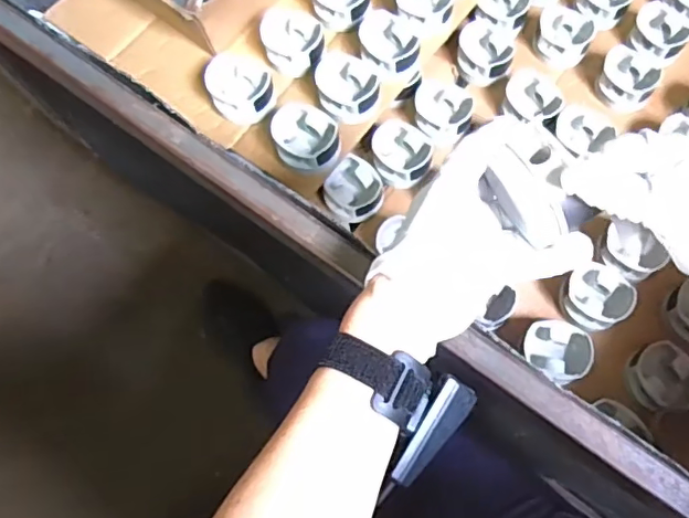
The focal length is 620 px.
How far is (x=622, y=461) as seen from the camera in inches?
14.42

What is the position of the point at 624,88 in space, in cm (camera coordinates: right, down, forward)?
(37.4, -22.7, 78.4)

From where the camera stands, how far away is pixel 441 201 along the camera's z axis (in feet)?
1.232

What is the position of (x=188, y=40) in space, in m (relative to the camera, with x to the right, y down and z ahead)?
(-0.203, -0.288, 0.823)

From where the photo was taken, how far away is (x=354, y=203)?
2.510 ft

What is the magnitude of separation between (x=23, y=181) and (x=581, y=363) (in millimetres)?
1037

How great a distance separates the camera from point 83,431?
1130 mm

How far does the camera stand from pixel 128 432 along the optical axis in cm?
115.0

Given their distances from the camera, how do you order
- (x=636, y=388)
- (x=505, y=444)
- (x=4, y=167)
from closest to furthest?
1. (x=505, y=444)
2. (x=636, y=388)
3. (x=4, y=167)

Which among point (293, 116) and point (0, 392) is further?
point (0, 392)

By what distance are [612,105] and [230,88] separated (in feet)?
1.662

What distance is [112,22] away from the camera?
86.0 centimetres

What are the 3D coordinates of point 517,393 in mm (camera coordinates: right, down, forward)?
(109, 85, 386)

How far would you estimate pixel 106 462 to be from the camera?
1138 mm

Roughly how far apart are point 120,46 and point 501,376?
2.316 ft

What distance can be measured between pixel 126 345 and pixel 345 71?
26.59 inches

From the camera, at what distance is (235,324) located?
1.047m

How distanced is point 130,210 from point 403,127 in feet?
2.011

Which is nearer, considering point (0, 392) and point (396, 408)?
point (396, 408)

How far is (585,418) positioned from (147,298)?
94.2 cm

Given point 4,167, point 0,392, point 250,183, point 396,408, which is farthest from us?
point 4,167

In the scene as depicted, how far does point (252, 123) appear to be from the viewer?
78.5cm

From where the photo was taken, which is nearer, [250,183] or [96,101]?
[250,183]
